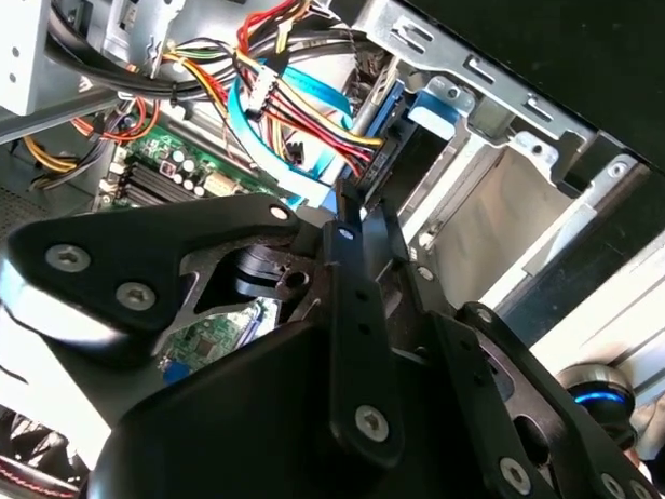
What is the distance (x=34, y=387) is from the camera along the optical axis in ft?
0.241

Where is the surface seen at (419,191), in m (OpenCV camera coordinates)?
(0.034, -0.022, 0.166)

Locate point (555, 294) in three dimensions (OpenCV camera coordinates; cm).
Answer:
(8.2, 1.6, 15.6)

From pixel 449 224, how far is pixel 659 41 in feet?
0.695

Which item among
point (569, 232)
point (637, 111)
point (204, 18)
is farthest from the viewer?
point (204, 18)

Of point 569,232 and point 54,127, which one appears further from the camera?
point 54,127

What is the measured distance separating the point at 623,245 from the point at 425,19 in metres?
0.099

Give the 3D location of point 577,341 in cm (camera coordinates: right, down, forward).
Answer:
(21.6, 8.1, 37.3)

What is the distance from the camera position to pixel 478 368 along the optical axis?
0.290 ft

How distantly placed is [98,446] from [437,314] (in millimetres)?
72

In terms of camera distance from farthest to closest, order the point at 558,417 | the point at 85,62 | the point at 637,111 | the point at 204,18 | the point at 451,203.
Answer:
the point at 451,203, the point at 204,18, the point at 85,62, the point at 637,111, the point at 558,417

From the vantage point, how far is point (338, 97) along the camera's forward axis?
197mm

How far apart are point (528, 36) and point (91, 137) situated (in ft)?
0.893

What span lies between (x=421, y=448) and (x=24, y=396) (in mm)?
72

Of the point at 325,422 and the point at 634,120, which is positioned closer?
the point at 325,422

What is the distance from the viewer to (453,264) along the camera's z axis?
27.9cm

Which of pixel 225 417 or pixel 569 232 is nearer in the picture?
pixel 225 417

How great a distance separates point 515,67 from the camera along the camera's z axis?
0.121 meters

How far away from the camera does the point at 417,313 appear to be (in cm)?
10.7

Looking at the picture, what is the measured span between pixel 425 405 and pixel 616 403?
37.7 cm

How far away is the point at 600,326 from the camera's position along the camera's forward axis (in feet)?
1.190

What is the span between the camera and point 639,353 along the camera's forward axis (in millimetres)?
370

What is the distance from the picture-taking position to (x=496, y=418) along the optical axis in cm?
7.7
